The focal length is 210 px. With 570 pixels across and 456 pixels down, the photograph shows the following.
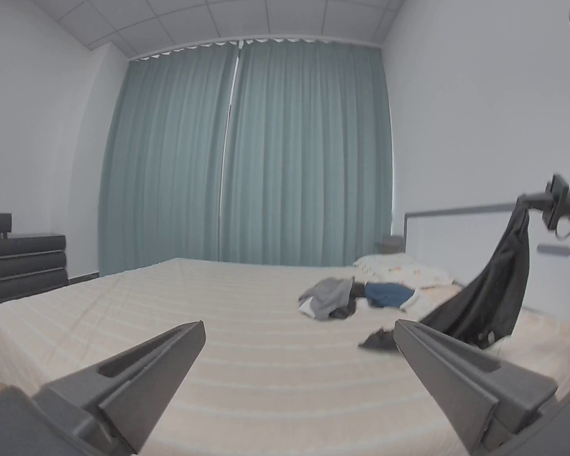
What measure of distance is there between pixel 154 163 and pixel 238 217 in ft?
3.739

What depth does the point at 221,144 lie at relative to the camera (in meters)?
1.954

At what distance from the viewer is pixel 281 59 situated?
1924mm

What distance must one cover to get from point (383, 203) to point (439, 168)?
0.795m

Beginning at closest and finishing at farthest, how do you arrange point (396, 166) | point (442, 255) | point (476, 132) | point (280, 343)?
point (280, 343)
point (476, 132)
point (442, 255)
point (396, 166)

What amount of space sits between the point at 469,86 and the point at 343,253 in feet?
5.436

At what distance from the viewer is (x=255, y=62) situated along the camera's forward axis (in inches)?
76.06

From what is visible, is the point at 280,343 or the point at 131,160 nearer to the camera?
the point at 280,343

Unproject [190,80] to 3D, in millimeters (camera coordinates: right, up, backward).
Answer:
(-1118, 1695, -1962)

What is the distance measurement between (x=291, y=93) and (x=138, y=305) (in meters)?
2.201

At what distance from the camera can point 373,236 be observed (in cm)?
193.6

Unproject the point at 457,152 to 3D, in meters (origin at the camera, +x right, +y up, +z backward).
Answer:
(1.040, 0.458, -0.960)

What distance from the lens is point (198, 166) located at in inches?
77.34

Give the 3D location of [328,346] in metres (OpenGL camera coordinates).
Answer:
(0.119, -0.336, -0.529)

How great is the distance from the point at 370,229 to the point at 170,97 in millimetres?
2647

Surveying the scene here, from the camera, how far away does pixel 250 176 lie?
195.1cm

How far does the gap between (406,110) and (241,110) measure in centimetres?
161.6

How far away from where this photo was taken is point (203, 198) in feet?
6.450

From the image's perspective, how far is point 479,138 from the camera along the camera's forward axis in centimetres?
77.1

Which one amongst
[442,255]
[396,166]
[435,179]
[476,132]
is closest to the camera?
[476,132]

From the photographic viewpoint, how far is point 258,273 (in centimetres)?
137.5

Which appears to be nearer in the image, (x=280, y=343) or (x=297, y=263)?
(x=280, y=343)

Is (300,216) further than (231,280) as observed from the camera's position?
Yes
